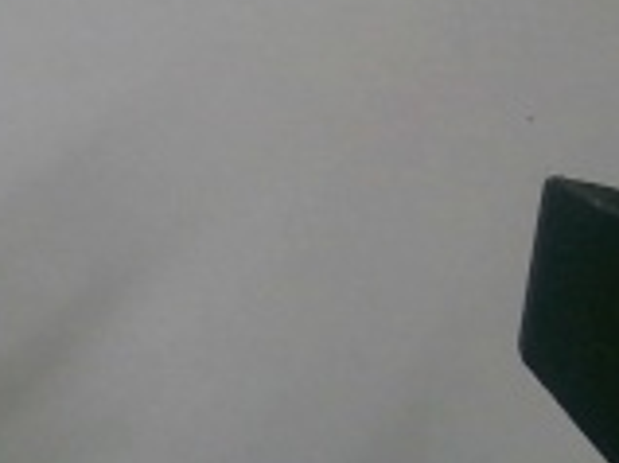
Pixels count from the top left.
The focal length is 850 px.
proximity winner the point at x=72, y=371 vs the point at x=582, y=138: The point at x=72, y=371.
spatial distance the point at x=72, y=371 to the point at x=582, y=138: 15.7 centimeters.
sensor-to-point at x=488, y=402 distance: 19.7 centimeters.
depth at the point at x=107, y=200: 17.1 centimeters.
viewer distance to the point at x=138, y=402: 15.8 centimeters.
